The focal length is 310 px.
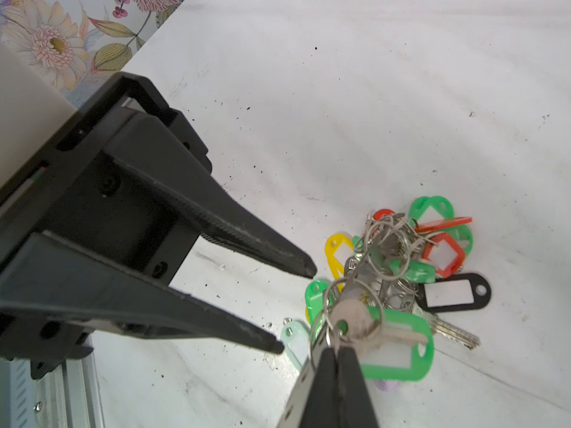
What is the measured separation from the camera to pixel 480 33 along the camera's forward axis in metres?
0.24

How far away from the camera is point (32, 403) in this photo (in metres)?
0.40

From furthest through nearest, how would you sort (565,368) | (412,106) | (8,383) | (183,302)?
(8,383) → (412,106) → (565,368) → (183,302)

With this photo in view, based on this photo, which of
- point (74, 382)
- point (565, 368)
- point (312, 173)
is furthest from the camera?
point (74, 382)

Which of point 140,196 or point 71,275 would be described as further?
point 140,196

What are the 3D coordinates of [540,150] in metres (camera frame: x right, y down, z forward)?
(0.179, -0.041, 0.191)

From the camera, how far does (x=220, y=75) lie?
0.41 m

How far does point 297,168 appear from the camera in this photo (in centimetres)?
30.2

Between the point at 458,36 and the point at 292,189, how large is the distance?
0.20 meters

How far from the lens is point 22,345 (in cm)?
13.5

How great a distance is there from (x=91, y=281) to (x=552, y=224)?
24.0cm

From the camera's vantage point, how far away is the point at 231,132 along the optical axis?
36.6 cm

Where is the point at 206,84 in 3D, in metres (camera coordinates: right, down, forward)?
(-0.099, -0.159, 0.419)

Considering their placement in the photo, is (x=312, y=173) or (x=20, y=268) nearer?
(x=20, y=268)

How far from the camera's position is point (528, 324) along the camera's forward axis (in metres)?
0.17

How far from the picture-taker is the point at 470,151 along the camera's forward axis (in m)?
0.22

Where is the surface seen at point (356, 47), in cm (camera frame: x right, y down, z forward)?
(7.4, -16.2, 30.5)

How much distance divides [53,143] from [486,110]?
26.1 centimetres

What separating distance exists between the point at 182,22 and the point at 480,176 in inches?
19.48

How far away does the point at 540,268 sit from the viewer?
17.6 centimetres

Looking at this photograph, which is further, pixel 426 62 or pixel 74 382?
pixel 74 382

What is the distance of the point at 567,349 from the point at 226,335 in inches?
7.56

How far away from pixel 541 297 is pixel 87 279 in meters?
0.23
